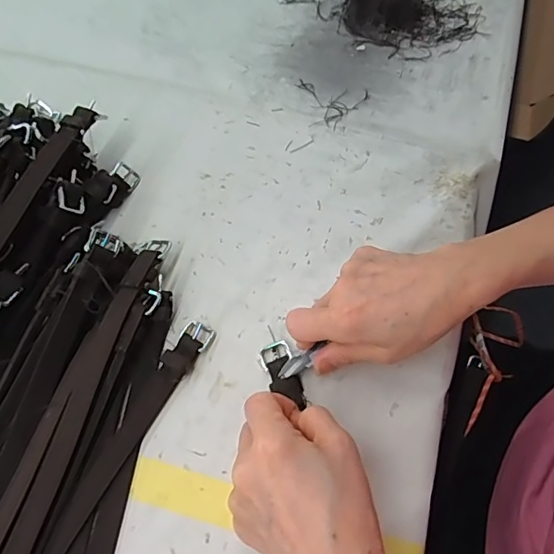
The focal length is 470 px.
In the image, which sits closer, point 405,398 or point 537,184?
point 405,398

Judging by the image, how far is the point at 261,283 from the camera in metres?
0.369

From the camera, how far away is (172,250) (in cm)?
38.5

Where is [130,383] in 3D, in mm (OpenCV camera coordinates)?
(-99, 71, 339)

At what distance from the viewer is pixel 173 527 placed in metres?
0.310

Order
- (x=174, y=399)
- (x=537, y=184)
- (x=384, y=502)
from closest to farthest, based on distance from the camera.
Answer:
(x=384, y=502) → (x=174, y=399) → (x=537, y=184)

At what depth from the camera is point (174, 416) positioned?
33.7cm

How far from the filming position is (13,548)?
11.99 inches

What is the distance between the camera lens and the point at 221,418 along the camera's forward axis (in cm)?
33.2

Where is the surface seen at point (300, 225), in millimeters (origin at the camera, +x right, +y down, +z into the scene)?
(20, -44, 386)

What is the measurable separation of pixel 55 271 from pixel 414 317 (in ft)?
0.858

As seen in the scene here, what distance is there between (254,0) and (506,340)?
0.472 m

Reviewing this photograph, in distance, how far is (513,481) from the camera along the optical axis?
37.1cm

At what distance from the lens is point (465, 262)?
0.286 meters

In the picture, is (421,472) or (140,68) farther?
(140,68)

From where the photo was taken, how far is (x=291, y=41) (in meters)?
0.483

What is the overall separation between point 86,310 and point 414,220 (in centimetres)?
25.5

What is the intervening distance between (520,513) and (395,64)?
0.414m

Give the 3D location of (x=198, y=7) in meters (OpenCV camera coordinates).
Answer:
(-0.088, -0.308, 0.518)

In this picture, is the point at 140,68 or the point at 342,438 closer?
the point at 342,438

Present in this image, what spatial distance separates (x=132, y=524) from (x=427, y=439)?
0.632 feet

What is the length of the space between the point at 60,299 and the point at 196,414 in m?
0.126

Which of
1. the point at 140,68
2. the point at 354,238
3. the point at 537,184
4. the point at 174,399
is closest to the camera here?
the point at 174,399
